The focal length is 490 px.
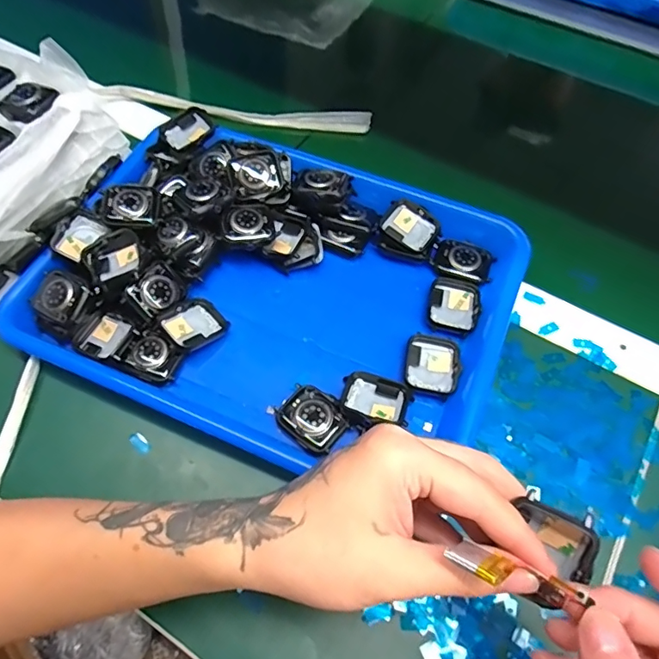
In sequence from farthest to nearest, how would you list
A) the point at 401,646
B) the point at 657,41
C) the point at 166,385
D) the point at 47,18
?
1. the point at 47,18
2. the point at 657,41
3. the point at 166,385
4. the point at 401,646

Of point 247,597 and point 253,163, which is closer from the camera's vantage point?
point 247,597

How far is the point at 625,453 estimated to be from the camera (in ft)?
1.092

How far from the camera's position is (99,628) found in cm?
80.6

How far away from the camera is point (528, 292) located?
39.9cm

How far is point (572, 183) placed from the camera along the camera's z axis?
1.065m

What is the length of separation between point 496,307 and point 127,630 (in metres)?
0.837

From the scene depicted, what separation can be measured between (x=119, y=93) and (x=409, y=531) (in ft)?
1.601

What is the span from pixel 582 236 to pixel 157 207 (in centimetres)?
97.1

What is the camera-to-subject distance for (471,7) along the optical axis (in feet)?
2.174

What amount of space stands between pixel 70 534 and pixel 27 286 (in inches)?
8.09

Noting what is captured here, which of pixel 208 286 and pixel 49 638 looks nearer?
pixel 208 286

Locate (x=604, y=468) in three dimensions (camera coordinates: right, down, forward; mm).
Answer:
(179, 91, 325)

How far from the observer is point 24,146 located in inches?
14.38

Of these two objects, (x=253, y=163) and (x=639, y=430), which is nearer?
(x=639, y=430)

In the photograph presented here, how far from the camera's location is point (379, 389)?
0.342m

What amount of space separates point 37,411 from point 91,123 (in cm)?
23.1

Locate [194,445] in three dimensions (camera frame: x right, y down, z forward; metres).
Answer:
(-0.093, 0.079, 0.329)

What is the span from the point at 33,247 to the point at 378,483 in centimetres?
31.2

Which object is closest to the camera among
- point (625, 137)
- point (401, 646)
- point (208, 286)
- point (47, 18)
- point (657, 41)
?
point (401, 646)

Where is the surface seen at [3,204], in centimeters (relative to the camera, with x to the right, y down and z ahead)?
(-23.4, -8.9, 34.7)

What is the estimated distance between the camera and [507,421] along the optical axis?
13.39 inches

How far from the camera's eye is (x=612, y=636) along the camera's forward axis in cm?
17.9
